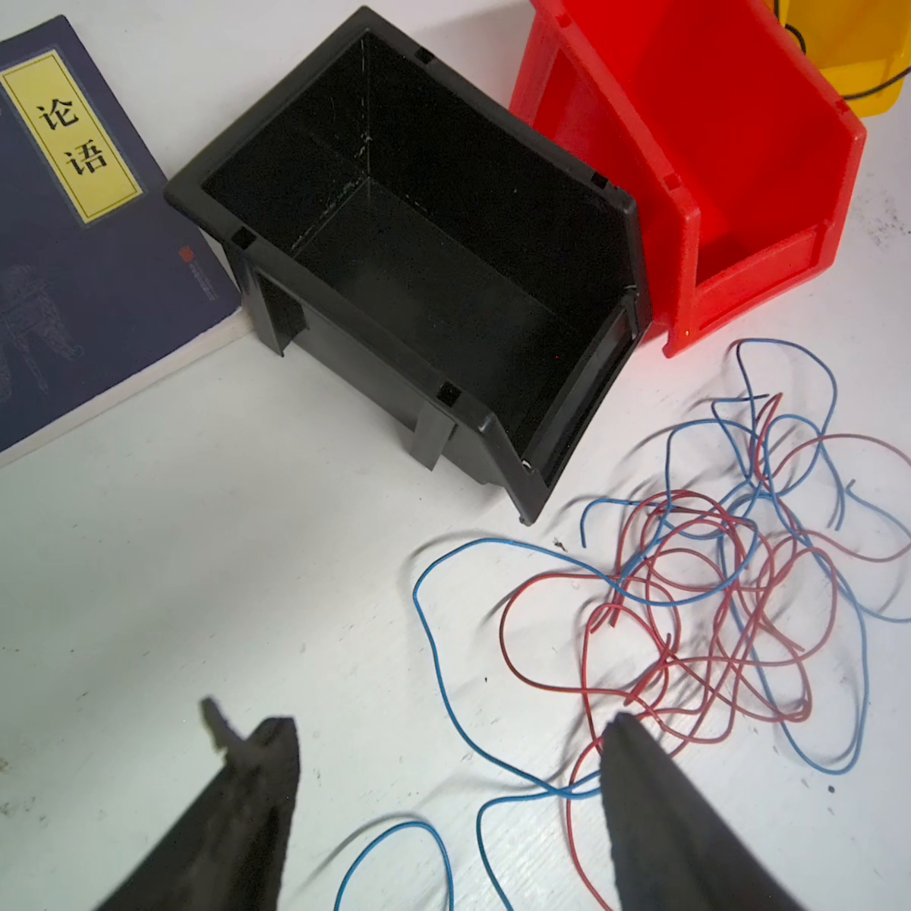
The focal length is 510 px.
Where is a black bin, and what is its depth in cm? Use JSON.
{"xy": [403, 236], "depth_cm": 27.5}
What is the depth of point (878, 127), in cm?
36.9
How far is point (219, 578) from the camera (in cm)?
22.0
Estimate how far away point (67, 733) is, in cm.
19.7
